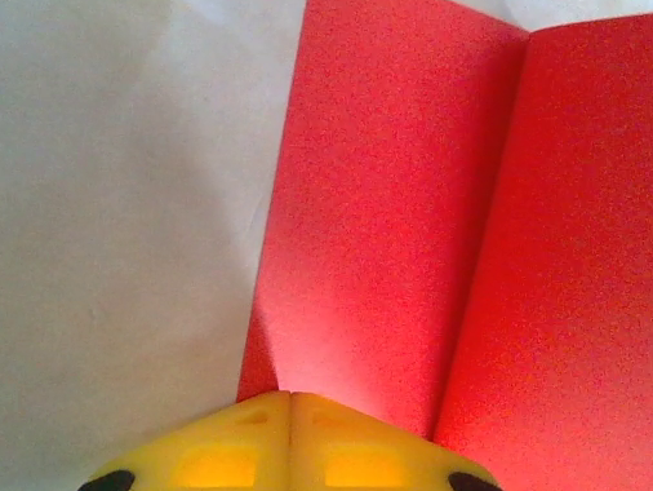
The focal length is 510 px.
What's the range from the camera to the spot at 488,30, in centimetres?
The spot at 488,30 has a depth from the camera of 8.9 cm.

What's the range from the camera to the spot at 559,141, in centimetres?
The spot at 559,141 has a depth from the camera of 9.0 cm.

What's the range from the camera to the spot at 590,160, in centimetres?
The spot at 590,160 has a depth from the camera of 8.5 cm.

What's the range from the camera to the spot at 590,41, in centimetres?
The spot at 590,41 has a depth from the camera of 8.3 cm.

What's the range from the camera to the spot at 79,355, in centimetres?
The spot at 79,355 has a depth from the camera of 6.2 cm.

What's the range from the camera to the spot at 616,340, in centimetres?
The spot at 616,340 has a depth from the camera of 8.5 cm.

